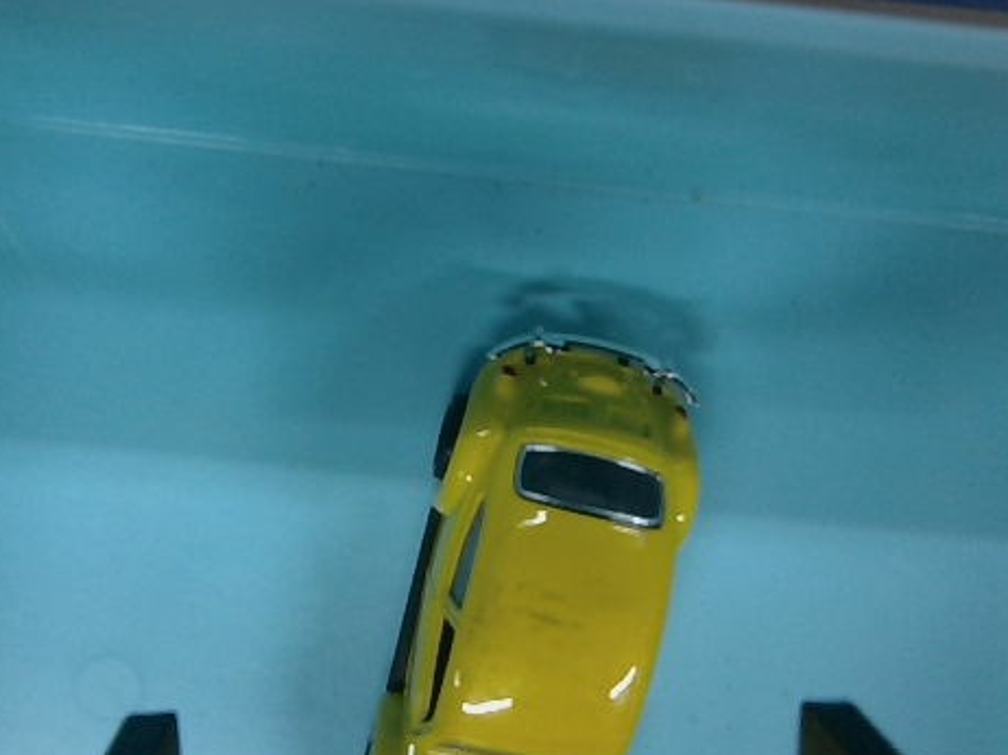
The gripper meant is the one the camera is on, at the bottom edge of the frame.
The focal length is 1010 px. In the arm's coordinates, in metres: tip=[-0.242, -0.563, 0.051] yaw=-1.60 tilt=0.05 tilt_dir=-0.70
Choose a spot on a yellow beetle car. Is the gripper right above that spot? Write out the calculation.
Yellow beetle car: pixel (566, 463)
Going straight down, the gripper lands at: (474, 693)
Offset right in the picture ~ 0.017 m
Offset up in the picture ~ 0.039 m
Picture right, in the arm's axes = (cos(yaw), sin(yaw)) = (cos(-1.60), sin(-1.60)) = (-0.029, -1.000)
Picture up, in the arm's axes = (-sin(yaw), cos(yaw)) = (1.000, -0.029)
Move = offset right * picture right + offset up * picture up = 0.017 * (-0.029, -1.000) + 0.039 * (1.000, -0.029) = (0.039, -0.018) m
Goal = tip + move = (-0.242, -0.563) + (0.039, -0.018) = (-0.203, -0.581) m
Length of the move = sqrt(0.039**2 + (-0.018)**2) = 0.043 m
Lined up (within 0.02 m)? 0.043 >= 0.02, so no
